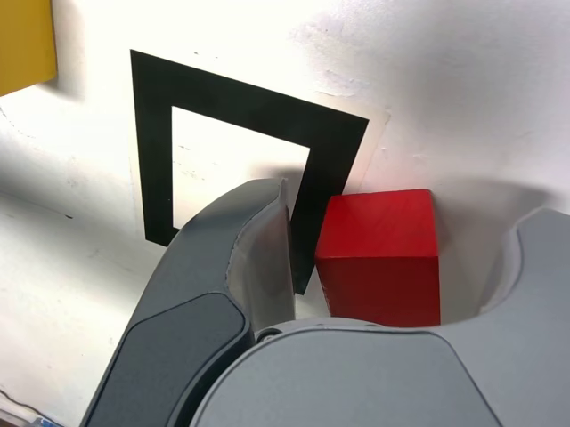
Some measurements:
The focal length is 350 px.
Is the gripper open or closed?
The gripper is open, with its fingers apart.
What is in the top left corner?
It is part of a yellow block.
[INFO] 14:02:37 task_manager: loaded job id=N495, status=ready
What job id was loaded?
N495
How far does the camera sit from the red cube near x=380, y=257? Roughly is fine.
11 cm
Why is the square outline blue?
It's black, not blue.
